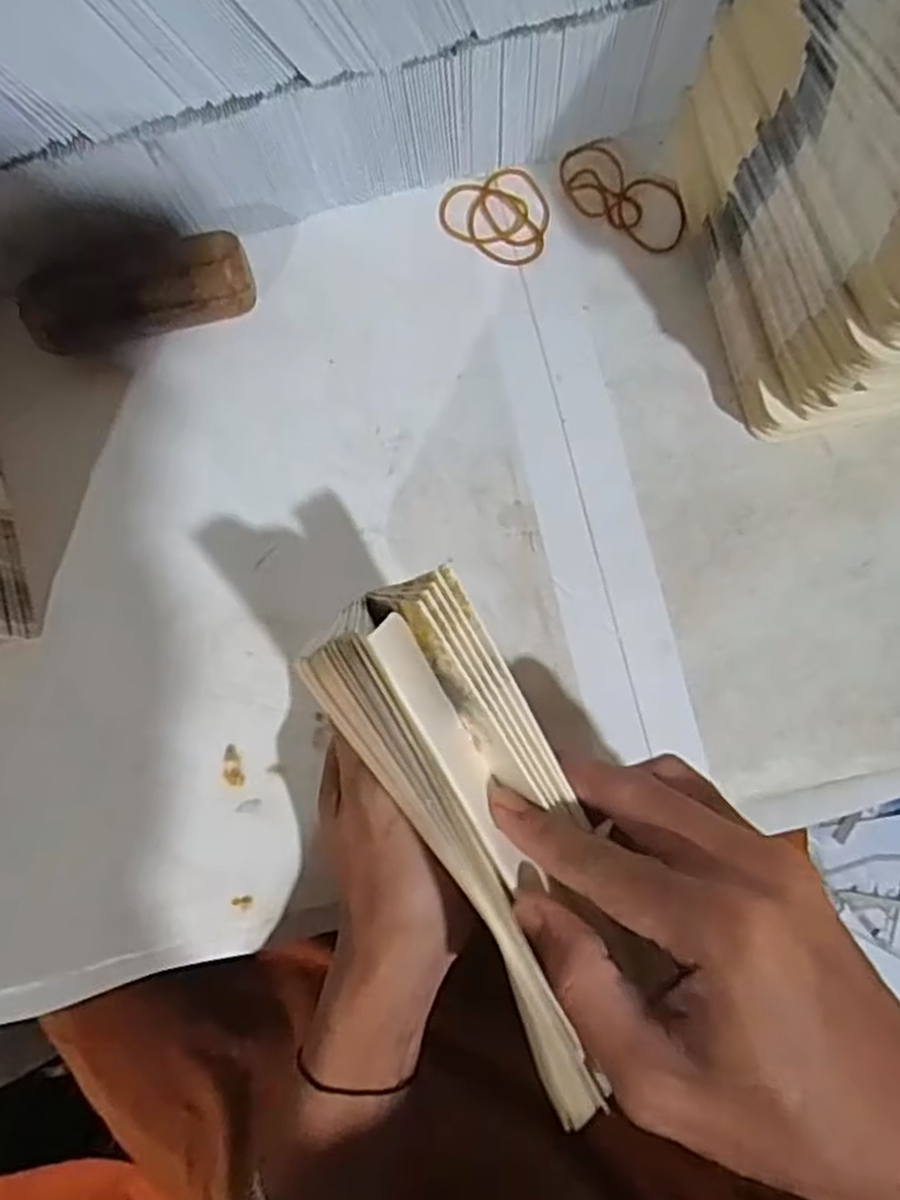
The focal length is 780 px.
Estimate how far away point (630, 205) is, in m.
0.377
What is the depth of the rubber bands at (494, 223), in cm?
38.1
